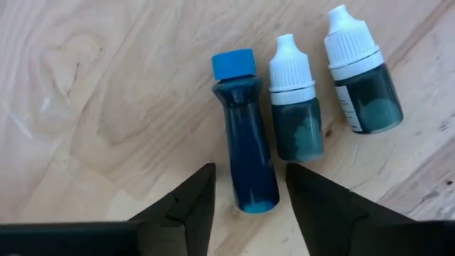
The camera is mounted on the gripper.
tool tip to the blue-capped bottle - 2.8 centimetres
